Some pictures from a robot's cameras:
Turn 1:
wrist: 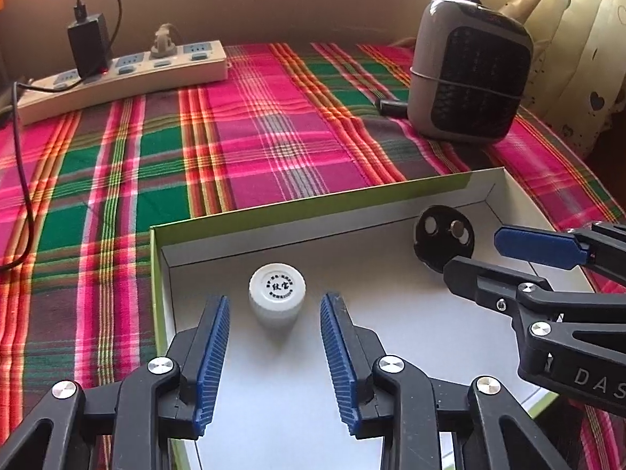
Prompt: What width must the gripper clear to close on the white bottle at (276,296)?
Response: 0.027 metres.

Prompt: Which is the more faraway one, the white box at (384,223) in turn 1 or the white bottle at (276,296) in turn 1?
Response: The white box.

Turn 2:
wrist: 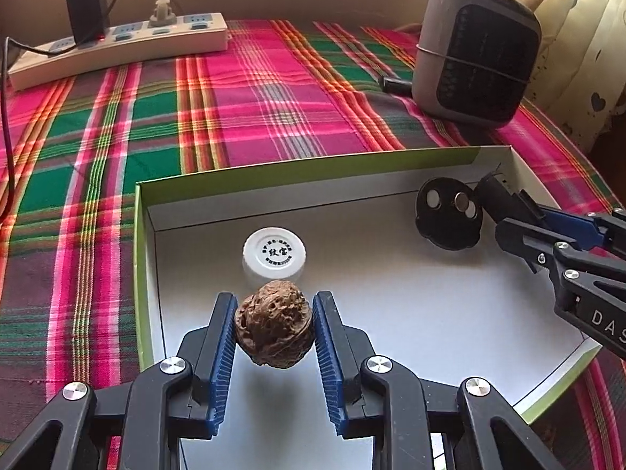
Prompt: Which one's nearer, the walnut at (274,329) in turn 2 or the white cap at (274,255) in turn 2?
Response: The walnut.

